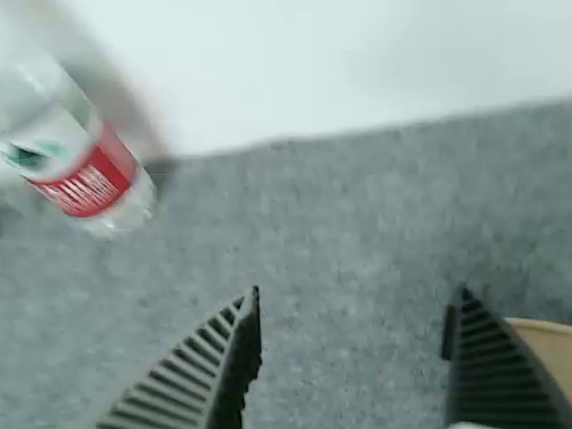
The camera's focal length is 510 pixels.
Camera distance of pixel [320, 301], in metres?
0.285 metres
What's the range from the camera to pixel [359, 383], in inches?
10.4 inches
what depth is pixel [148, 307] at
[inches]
11.7 inches
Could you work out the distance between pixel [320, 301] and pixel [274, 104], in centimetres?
17.1 centimetres
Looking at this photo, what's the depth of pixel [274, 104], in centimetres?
39.0 centimetres
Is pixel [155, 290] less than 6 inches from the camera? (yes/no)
no
